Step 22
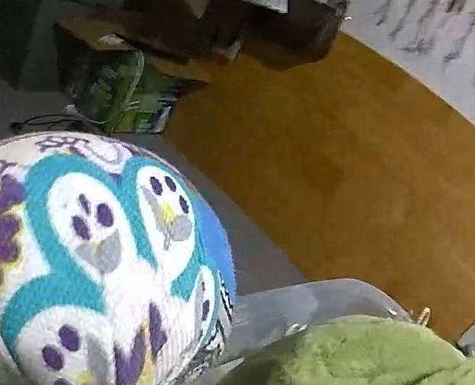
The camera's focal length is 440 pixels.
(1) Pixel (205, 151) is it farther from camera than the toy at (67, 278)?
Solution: Yes.
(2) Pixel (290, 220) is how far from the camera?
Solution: 108.7 cm.
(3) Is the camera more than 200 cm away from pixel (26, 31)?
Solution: No.
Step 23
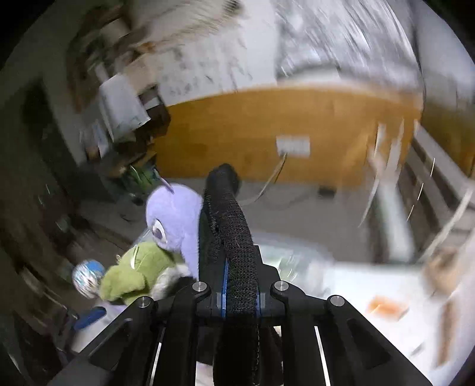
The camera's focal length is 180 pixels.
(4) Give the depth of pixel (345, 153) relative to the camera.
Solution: 75.3 cm.
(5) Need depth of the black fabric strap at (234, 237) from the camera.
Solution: 10.6 cm.
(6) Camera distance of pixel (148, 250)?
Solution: 27.4 cm.
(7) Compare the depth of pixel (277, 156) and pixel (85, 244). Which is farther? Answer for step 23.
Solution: Pixel (85, 244).
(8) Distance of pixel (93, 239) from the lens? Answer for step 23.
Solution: 167.9 cm.
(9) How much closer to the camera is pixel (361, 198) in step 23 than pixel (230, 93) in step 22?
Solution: 39.7 cm.
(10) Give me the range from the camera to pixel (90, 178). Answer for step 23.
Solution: 118.0 cm.
